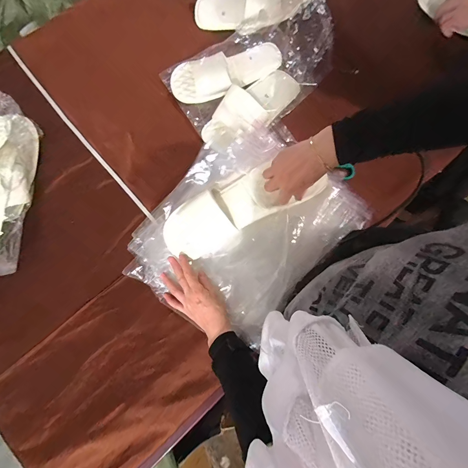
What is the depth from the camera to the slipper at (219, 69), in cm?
64.8
